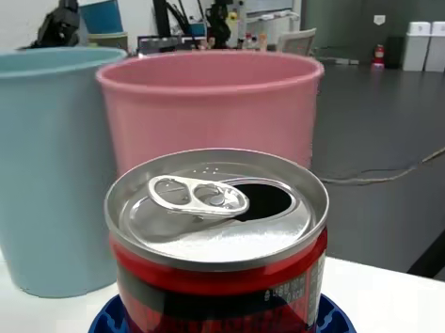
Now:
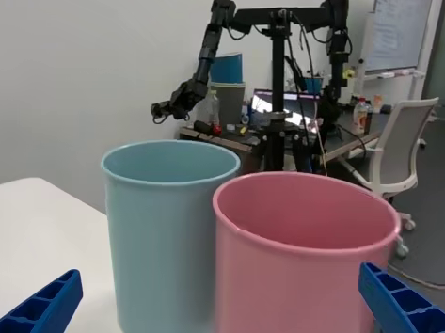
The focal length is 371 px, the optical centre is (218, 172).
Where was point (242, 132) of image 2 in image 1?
hidden
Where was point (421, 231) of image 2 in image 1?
[318, 159]
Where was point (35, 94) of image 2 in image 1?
out of view
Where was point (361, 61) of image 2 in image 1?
[241, 3]
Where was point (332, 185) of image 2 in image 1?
[239, 57]
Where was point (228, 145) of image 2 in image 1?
hidden
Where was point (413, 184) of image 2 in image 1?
hidden
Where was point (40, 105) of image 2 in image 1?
out of view
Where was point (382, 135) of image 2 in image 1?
hidden
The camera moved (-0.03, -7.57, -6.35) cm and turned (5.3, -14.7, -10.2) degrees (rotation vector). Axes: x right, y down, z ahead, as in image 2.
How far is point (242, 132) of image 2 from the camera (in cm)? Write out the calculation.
In image 1: hidden, so can't triangulate
Depth by eye ≈ 193.3 cm
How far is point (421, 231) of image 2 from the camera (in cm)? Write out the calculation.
In image 1: (318, 159)
Lens distortion: small
Corrected for the turn = (318, 159) rotated by (-5.3, 14.7, 10.2) degrees = (428, 223)
Disparity in y = 223 - 231 = -8 px, too small to triangulate
Depth by eye ≈ 255.6 cm
